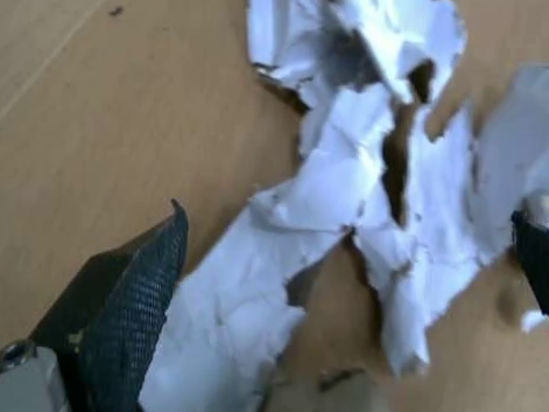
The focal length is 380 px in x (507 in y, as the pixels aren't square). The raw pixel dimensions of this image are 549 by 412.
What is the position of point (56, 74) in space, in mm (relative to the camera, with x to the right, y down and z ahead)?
(-111, -51, 206)

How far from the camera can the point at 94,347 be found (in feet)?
0.249

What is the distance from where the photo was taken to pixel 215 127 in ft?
0.628

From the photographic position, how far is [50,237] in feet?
0.579

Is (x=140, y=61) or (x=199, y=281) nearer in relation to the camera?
(x=199, y=281)

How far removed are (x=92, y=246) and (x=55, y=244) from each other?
0.017 meters

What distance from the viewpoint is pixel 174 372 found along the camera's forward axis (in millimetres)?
145

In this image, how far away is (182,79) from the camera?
0.662 feet

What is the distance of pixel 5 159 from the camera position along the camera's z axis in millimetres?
191

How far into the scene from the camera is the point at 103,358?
0.078 m

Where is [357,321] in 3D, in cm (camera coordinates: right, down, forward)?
(3.6, 3.7, 15.7)

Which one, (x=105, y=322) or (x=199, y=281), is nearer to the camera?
(x=105, y=322)

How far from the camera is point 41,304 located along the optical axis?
0.167 m

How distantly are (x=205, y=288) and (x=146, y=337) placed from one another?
0.057 meters

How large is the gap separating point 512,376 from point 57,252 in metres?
0.199

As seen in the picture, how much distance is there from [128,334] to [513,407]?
0.146 meters

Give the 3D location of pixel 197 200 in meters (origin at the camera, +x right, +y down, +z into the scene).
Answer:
(-0.035, -0.002, 0.179)

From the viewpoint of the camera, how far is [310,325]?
0.517 feet

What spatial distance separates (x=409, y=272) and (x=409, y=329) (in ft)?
0.054

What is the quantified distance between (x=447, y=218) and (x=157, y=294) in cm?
11.6

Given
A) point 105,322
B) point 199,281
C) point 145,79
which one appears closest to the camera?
point 105,322

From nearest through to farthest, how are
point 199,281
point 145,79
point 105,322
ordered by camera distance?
point 105,322 < point 199,281 < point 145,79
